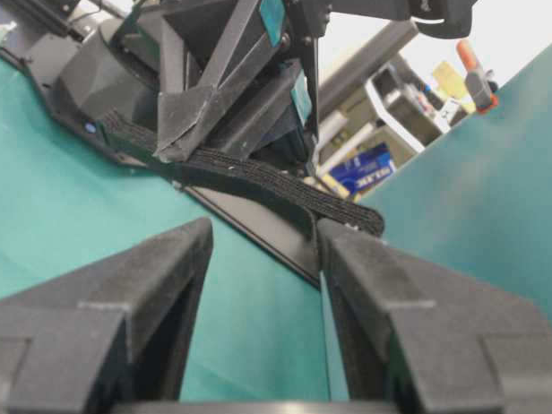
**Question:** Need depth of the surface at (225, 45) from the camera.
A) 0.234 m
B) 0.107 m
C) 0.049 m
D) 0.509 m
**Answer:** A) 0.234 m

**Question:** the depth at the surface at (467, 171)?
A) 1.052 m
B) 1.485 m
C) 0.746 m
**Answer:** C) 0.746 m

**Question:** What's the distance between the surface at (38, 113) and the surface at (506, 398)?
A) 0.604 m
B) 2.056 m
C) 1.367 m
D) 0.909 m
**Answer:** A) 0.604 m

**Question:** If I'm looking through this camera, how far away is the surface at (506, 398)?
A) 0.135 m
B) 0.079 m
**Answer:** B) 0.079 m

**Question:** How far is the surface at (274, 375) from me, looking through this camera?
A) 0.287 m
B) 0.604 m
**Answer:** B) 0.604 m

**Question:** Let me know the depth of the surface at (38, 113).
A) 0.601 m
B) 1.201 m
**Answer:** A) 0.601 m

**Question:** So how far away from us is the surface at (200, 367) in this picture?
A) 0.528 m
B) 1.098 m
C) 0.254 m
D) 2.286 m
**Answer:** A) 0.528 m

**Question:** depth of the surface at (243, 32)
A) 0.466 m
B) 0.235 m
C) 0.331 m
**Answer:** B) 0.235 m

